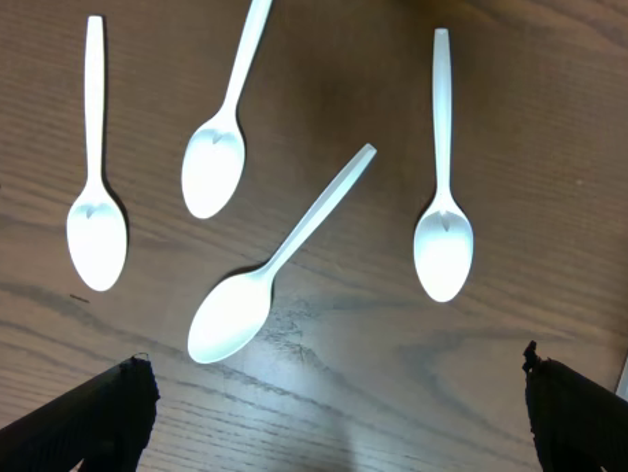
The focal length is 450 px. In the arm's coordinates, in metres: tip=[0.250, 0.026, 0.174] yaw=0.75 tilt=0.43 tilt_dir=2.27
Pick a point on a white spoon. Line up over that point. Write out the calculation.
White spoon: pixel (444, 232)
Spot straight below the gripper: (327, 272)
Offset right in the picture: about 0.073 m
Offset up in the picture: about 0.026 m
Picture right, in the arm's axes = (cos(yaw), sin(yaw)) = (cos(0.75), sin(0.75)) = (0.732, 0.682)
Picture up, in the arm's axes = (-sin(yaw), cos(yaw)) = (-0.682, 0.732)
Move = offset right * picture right + offset up * picture up = 0.073 * (0.732, 0.682) + 0.026 * (-0.682, 0.732) = (0.036, 0.069) m
New position = tip + move = (0.250, 0.026) + (0.036, 0.069) = (0.286, 0.095) m
Distance to move = sqrt(0.036^2 + 0.069^2) = 0.078 m
Lined up before the move (within 0.02 m)? 0.078 >= 0.02, so no
